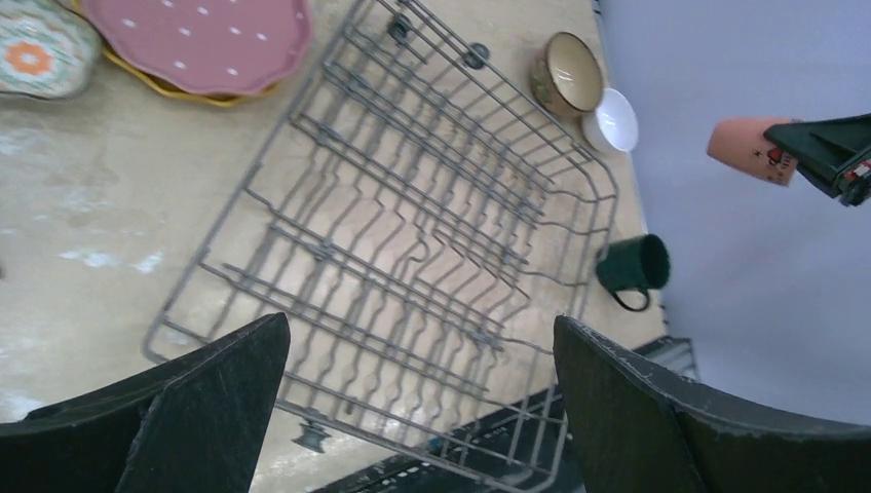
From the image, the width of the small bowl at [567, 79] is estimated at thirteen centimetres.
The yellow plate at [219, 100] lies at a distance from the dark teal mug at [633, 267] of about fifty-nine centimetres.
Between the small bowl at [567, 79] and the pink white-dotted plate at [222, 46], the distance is forty-nine centimetres.
